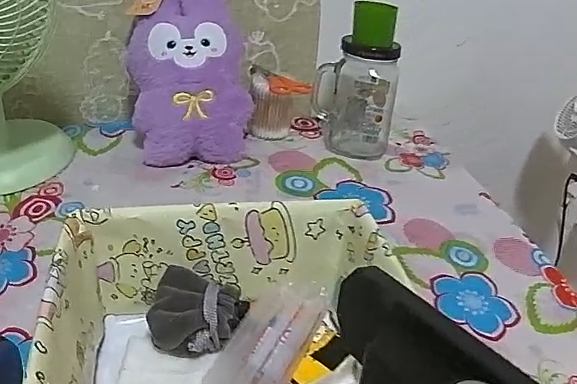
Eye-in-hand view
Planning a pinch grasp on the grey pouch: how wide is it? Round it. Tell me briefly.
Answer:
The grey pouch is approximately 5 centimetres in width.
How far is it from the purple plush toy at column 184, row 51 over to the grey pouch at column 193, row 317? Round it. Use a full sentence.
Answer:
Going straight from the purple plush toy at column 184, row 51 to the grey pouch at column 193, row 317 covers 36 centimetres.
distance camera the grey pouch
Round it. Use a full sentence.
Answer:
The estimated depth of the grey pouch from the camera is 29 centimetres.
